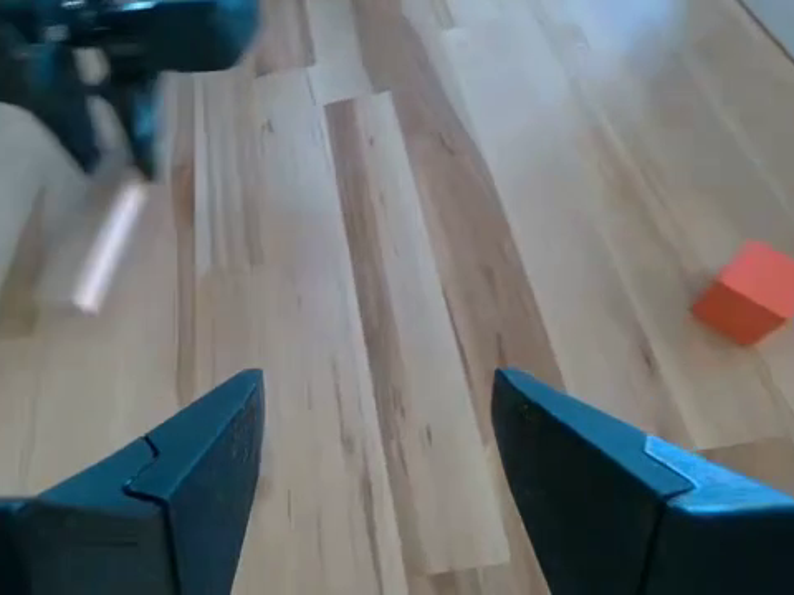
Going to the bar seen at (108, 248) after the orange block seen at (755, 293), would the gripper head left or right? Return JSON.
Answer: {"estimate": "left"}
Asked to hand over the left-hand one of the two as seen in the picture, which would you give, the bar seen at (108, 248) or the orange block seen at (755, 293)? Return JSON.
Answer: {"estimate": "the bar"}
